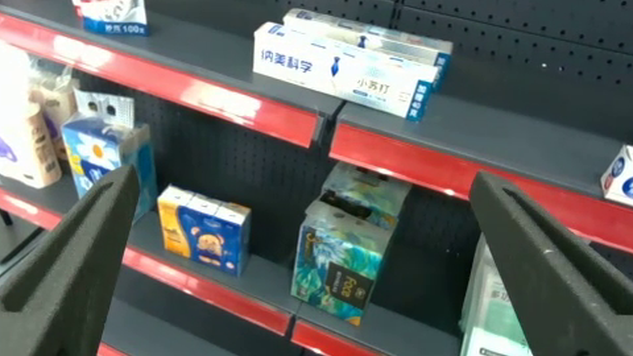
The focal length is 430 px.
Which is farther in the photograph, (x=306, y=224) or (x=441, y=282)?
(x=441, y=282)

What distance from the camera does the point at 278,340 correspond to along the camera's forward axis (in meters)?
1.097

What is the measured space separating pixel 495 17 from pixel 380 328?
0.529m

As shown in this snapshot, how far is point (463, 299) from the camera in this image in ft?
2.792

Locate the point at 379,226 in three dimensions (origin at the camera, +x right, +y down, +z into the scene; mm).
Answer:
(96, 76, 681)

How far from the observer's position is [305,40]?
528 millimetres

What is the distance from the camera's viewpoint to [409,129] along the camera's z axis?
506 mm

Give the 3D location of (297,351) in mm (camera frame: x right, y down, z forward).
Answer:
(-50, 445, 1083)

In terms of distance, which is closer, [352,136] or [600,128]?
[352,136]

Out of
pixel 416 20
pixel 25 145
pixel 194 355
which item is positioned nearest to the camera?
pixel 416 20

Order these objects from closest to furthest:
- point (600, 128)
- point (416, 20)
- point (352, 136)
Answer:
point (352, 136), point (600, 128), point (416, 20)

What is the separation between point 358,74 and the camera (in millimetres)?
519

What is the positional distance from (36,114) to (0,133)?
0.293 feet

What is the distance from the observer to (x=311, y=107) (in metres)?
0.513

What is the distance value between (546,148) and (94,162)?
2.350 ft

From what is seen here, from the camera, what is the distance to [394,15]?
710 mm

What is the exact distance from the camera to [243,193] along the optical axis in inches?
40.05

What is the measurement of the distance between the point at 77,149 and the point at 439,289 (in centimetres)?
74.2

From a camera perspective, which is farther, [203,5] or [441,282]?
[441,282]

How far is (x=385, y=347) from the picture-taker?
2.403 feet

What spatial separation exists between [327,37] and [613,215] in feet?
1.256

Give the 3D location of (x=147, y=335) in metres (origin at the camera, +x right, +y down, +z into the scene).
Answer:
(-0.429, 0.399, 1.037)

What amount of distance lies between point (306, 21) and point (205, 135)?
0.467 metres
